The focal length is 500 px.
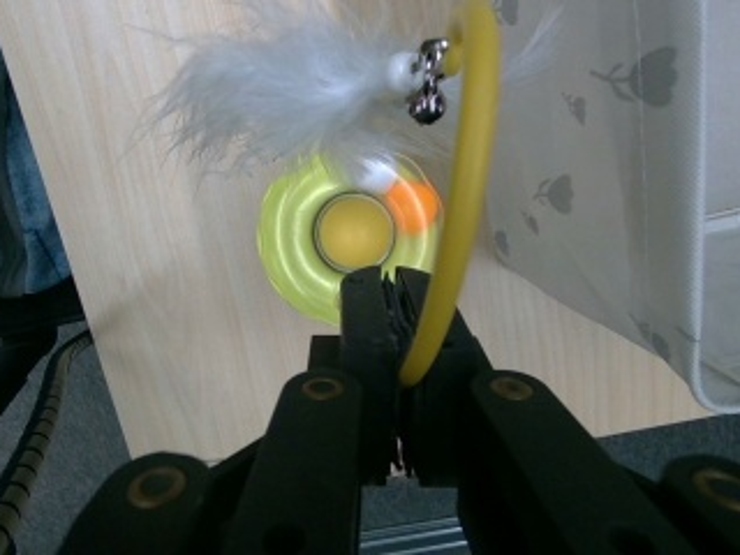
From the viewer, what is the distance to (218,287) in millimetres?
357

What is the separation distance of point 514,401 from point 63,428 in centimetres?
125.6

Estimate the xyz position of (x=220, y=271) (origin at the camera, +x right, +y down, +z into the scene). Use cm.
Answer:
(-10.7, -0.4, 35.5)

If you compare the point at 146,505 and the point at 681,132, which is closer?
the point at 146,505

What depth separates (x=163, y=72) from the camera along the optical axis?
319mm

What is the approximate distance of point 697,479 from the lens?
60 mm

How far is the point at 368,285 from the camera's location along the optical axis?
116mm

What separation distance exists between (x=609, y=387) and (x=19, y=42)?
485mm

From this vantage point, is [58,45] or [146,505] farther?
[58,45]

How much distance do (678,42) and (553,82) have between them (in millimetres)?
71

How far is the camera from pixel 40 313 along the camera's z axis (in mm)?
476

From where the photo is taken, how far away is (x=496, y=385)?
76 mm

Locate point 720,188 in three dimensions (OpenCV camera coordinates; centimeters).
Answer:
(25.0, -6.4, 37.0)

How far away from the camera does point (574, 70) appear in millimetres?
206

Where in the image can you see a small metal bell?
(426,105)

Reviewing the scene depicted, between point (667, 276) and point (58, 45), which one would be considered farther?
point (58, 45)

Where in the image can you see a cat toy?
(456, 195)

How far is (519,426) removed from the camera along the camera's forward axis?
6.6 cm

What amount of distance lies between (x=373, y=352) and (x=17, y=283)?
45.5 cm
